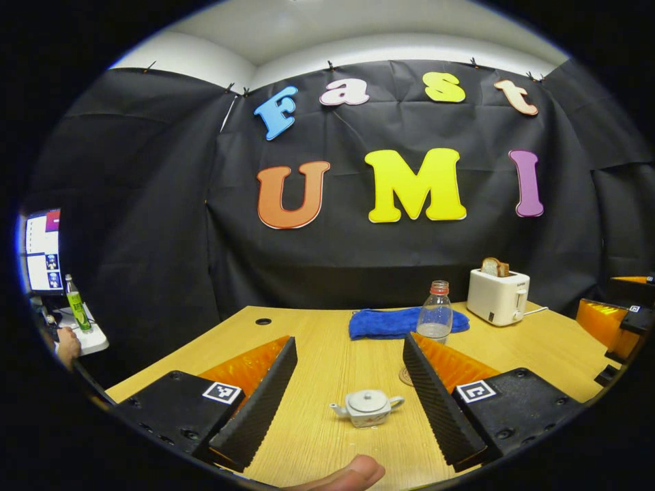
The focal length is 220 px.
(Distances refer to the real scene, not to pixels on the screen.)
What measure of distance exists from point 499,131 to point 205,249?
136.1cm

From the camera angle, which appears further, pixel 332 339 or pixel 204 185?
pixel 204 185

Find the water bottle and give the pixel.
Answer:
(435,314)

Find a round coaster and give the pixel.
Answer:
(406, 376)

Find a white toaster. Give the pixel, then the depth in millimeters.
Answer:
(498,295), 441 millimeters

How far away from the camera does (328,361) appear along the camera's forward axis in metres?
0.42

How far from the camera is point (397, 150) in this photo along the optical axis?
69.4 cm

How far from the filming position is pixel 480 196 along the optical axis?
0.60m

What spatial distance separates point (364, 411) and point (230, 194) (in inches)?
36.98

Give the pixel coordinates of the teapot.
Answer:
[366,407]

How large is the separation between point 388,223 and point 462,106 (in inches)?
26.86

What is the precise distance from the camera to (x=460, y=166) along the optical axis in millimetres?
625

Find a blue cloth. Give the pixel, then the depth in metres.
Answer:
(389, 322), 0.554 metres

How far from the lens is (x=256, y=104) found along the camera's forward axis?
889mm

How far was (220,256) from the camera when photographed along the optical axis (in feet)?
2.83

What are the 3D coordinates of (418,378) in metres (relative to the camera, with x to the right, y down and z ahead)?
(0.049, 0.087, 0.094)

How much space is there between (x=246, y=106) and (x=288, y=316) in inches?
47.07

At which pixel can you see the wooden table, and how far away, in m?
(328, 341), 0.521 m

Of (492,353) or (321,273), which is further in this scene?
(321,273)

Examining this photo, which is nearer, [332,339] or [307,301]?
[332,339]

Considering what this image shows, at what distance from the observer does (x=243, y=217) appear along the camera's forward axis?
0.84 meters

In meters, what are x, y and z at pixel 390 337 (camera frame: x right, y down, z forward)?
(0.160, 0.276, 0.507)

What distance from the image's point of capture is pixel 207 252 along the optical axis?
2.794 feet
